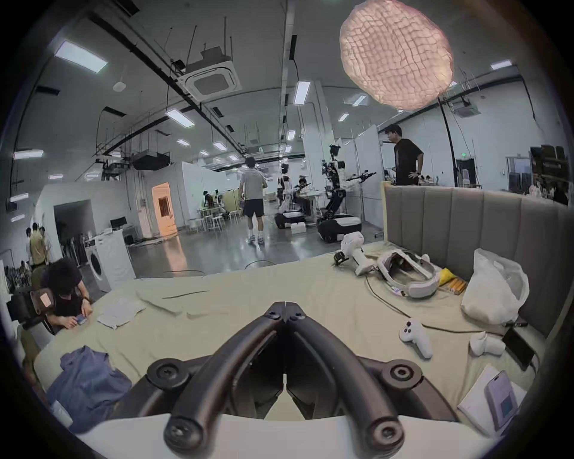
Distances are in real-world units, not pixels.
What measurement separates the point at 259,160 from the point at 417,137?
6.879 meters

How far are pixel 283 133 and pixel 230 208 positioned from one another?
4.020 metres

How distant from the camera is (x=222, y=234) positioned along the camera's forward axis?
4.503 meters

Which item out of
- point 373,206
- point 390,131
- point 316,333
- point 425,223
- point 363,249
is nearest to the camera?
point 316,333

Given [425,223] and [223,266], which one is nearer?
[425,223]

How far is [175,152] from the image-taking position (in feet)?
19.481

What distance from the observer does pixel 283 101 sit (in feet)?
15.906

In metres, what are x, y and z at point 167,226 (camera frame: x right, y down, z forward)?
(-5.133, -0.155, 6.115)

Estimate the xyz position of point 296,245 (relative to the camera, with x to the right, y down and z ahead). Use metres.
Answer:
(0.149, 0.261, 2.736)

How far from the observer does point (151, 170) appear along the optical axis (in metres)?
5.495

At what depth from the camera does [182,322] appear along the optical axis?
1.637 feet

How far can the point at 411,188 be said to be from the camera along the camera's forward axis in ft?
2.278

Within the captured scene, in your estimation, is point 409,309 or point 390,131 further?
point 390,131

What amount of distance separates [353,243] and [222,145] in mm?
7551

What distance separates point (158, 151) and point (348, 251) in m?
7.919

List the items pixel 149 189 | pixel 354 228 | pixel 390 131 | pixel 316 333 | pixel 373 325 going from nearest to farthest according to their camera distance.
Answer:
pixel 316 333 → pixel 373 325 → pixel 390 131 → pixel 354 228 → pixel 149 189

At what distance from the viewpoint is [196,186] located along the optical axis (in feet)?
20.997

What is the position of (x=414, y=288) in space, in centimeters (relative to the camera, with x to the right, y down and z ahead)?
(42.2, 19.4, 43.6)

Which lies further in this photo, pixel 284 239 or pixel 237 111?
pixel 237 111

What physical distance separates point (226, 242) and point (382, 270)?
11.290ft

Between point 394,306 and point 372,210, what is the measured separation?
2860 mm

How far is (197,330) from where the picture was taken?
0.463 m

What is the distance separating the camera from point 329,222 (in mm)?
2537
